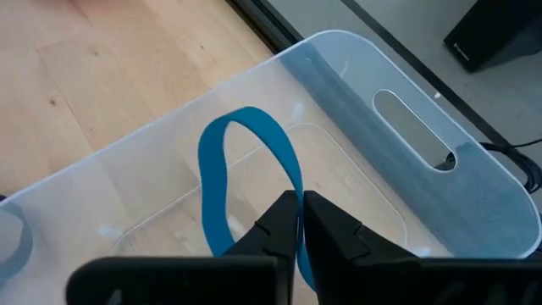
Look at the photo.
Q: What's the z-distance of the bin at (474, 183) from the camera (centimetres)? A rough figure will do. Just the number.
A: 14
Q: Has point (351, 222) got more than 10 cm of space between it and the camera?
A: No.
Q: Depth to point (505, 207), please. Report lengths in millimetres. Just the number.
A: 124
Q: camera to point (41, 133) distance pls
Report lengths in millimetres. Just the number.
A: 187
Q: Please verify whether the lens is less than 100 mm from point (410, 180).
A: No.
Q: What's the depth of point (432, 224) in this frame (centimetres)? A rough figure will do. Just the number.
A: 18
